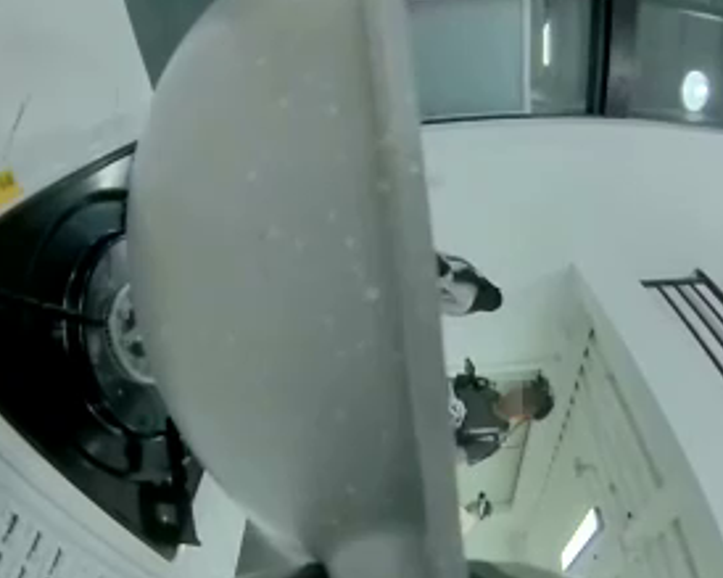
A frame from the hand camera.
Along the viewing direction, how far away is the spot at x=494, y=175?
2.79 m

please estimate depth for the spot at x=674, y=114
2.61 m

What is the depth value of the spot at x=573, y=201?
2.79 m

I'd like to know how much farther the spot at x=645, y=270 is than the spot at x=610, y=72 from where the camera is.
0.49 m

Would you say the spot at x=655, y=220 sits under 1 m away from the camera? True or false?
False

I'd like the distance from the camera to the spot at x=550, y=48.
2.53 m

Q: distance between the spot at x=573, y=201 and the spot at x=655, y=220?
0.74 m

